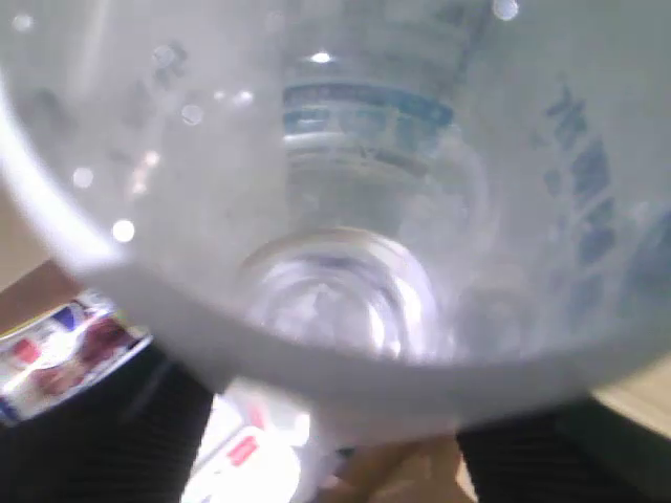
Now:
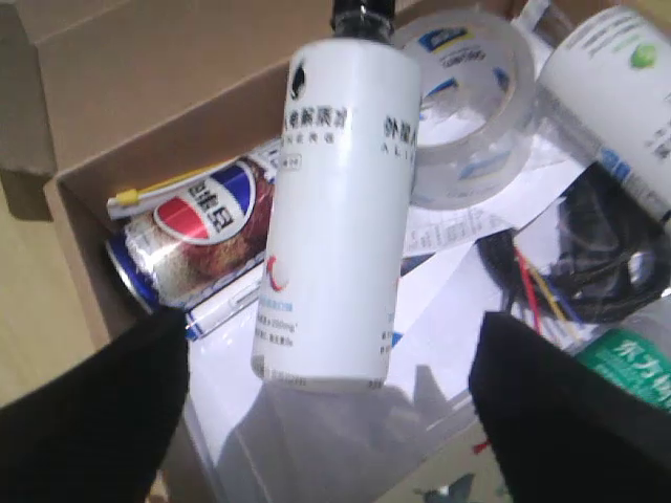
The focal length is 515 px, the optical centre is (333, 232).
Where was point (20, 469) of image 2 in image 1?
on the gripper
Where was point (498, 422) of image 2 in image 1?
on the gripper
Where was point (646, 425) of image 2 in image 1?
on the gripper
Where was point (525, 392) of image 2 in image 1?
on the gripper
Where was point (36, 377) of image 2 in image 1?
out of view
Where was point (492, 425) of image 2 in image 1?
on the gripper
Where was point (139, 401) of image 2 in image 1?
on the gripper
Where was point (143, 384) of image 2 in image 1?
on the gripper
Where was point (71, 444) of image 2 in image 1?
on the gripper
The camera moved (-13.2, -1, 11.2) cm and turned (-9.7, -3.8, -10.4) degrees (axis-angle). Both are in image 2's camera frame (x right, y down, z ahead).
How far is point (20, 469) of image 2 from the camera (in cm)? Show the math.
Match in image 1: it moves with the camera, so can't triangulate
Estimated depth ≈ 5.9 cm
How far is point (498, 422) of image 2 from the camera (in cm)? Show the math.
Match in image 1: it moves with the camera, so can't triangulate
Estimated depth ≈ 10.9 cm
